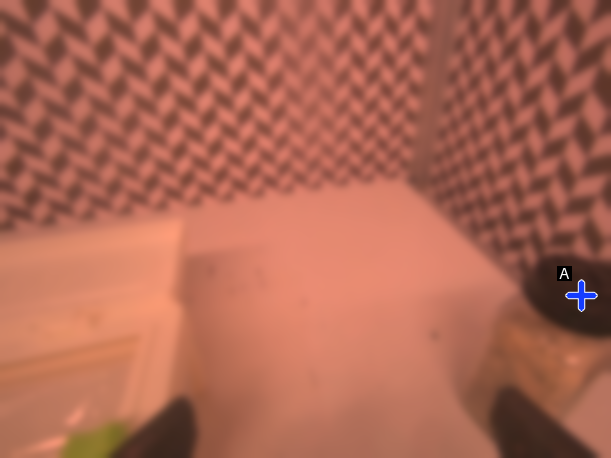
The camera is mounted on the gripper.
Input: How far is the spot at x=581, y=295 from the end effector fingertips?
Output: approximately 140mm
